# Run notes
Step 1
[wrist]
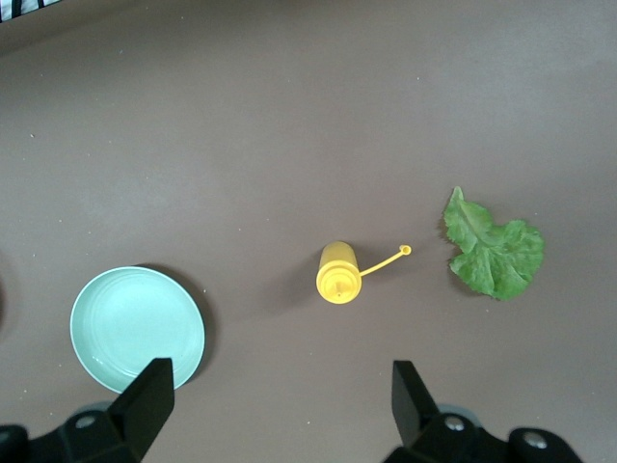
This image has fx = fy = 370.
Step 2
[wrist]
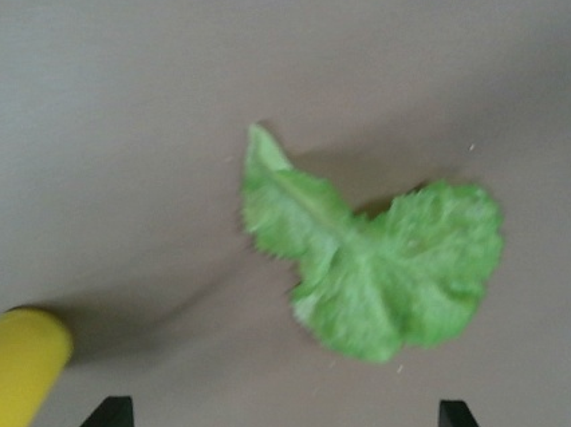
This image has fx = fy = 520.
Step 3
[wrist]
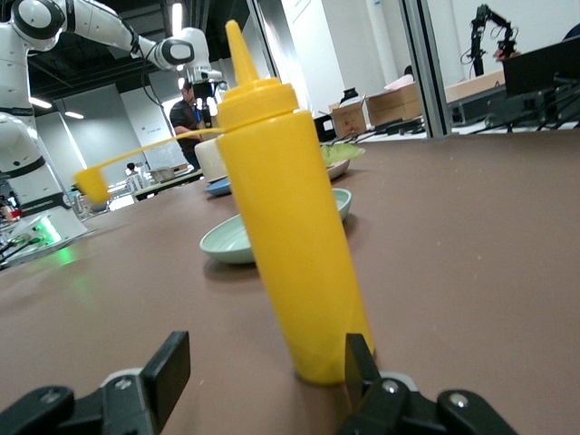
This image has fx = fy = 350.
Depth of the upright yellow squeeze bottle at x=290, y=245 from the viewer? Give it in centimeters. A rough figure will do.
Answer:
16
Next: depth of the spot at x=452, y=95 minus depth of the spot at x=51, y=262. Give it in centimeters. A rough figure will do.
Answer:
29
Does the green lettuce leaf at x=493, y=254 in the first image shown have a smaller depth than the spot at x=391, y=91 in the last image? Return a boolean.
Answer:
True
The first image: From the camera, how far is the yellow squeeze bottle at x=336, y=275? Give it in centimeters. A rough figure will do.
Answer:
38
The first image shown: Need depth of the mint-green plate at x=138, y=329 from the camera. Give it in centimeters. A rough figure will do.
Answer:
55
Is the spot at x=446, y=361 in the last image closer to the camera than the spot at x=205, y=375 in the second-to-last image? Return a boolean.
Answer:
True
